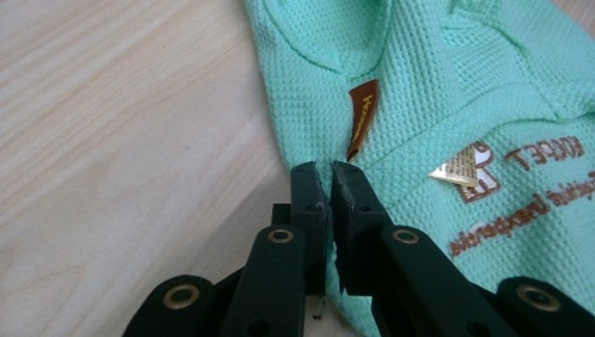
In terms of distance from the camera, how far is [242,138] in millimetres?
120

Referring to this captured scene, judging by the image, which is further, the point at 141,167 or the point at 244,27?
the point at 244,27

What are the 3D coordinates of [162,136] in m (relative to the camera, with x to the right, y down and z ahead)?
(-0.052, -0.012, 0.117)

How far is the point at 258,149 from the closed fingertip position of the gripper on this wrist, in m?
0.03

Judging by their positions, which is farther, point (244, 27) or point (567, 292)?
point (244, 27)

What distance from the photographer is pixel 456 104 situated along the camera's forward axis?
10.7 centimetres

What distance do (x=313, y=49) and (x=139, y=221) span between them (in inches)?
3.53

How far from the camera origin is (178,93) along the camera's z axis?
12.3 centimetres

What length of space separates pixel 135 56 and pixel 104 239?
2.92 inches

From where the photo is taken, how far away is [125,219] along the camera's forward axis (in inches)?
4.20

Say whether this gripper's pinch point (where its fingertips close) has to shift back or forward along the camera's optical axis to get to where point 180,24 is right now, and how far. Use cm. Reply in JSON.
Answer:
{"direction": "forward", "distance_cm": 1.9}

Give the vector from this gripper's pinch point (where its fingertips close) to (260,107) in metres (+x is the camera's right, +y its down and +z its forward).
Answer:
(-0.024, -0.031, 0.003)

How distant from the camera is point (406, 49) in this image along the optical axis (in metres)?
0.11

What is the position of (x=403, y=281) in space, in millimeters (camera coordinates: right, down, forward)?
(21, 22, 60)

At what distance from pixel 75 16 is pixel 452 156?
0.531 ft

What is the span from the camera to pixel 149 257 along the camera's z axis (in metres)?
0.10

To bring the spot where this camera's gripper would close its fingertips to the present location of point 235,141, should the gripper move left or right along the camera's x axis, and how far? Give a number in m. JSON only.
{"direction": "left", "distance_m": 0.034}

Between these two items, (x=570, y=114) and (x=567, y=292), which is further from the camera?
(x=570, y=114)

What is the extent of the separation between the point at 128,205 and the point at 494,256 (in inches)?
4.94

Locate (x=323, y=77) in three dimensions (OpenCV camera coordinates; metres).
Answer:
(0.010, -0.034, 0.113)

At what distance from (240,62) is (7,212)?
100 mm

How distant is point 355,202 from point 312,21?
82 mm

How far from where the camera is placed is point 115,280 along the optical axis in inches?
3.98

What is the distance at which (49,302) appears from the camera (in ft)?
0.32

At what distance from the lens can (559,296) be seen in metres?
0.06
